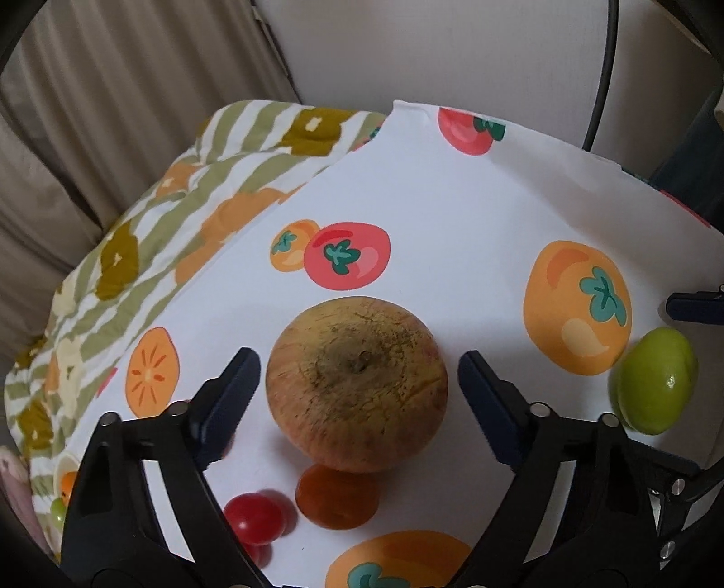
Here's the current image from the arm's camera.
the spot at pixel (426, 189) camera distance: 205 millimetres
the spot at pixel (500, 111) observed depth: 536 millimetres
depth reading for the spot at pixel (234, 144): 746 millimetres
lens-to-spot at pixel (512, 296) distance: 144 millimetres
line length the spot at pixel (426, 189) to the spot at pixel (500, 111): 560 millimetres
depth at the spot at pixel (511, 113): 516 millimetres
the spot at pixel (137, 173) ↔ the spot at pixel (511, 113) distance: 1306 millimetres
